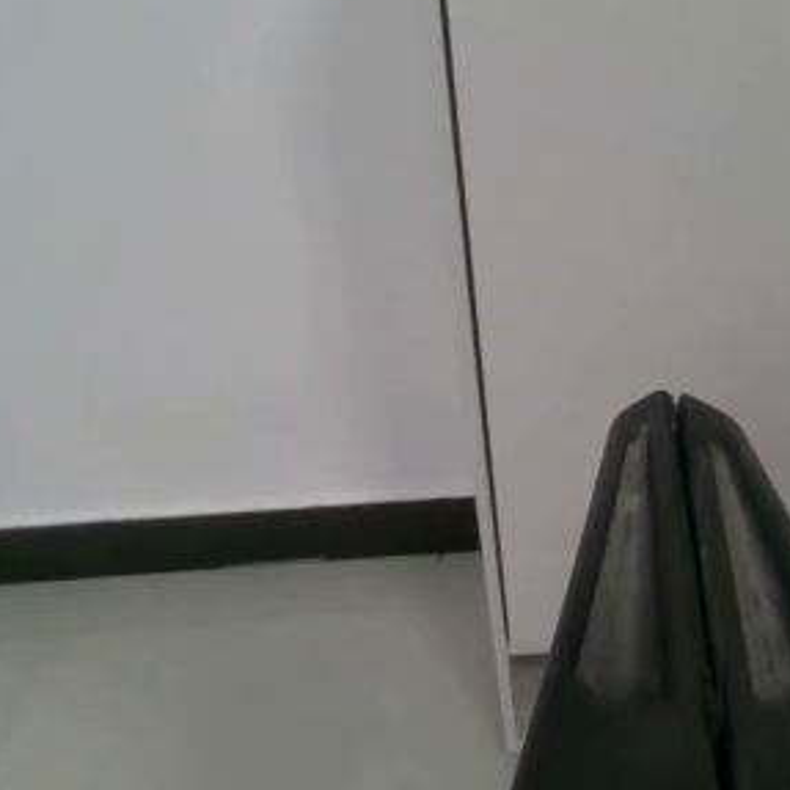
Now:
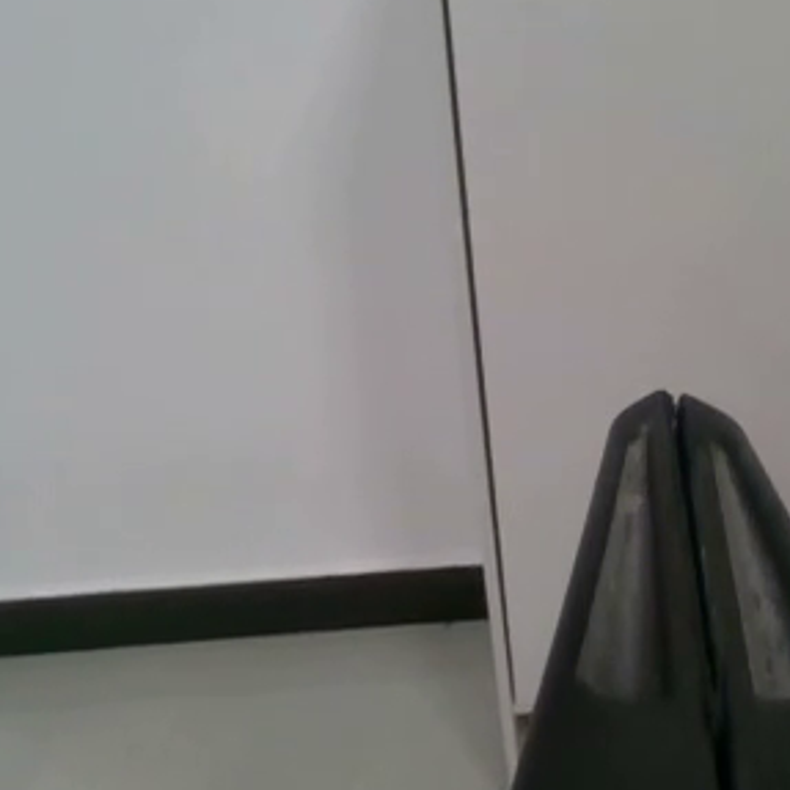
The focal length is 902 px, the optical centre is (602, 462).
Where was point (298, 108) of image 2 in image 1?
[274, 10]
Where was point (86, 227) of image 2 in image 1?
[49, 139]
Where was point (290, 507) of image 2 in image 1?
[277, 438]
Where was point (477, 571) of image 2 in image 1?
[469, 505]
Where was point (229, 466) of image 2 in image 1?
[212, 395]
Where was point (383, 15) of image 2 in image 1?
out of view
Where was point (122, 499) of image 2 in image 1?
[102, 428]
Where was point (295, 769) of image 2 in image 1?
[288, 703]
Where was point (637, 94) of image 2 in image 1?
[646, 4]
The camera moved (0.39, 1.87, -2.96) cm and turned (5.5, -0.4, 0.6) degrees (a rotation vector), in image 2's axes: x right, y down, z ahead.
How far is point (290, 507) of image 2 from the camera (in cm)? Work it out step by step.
Match in image 1: (277, 438)
Lens distortion: small
Corrected for the turn = (277, 438) rotated by (-5.5, 0.4, -0.6) degrees = (284, 528)
Disparity in y = 528 − 507 = 21 px
Pixels from centre = 528 − 462 = 66 px
Depth = (focal length × move down − pixels from centre × move ahead) / disparity = (902 × 1.87 − 66 × (-2.96)) / 21 = (1686.74 − (-195.36)) / 21 = 1882.1 / 21 = 89.6 cm
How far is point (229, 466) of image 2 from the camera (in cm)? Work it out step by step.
Match in image 1: (212, 395)
Lens distortion: small
Corrected for the turn = (212, 395) rotated by (-5.5, 0.4, -0.6) degrees = (220, 486)
Disparity in y = 486 − 466 = 20 px
Pixels from centre = 486 − 462 = 24 px
Depth = (focal length × move down − pixels from centre × move ahead) / disparity = (902 × 1.87 − 24 × (-2.96)) / 20 = (1686.74 − (-71.04)) / 20 = 1757.78 / 20 = 87.9 cm
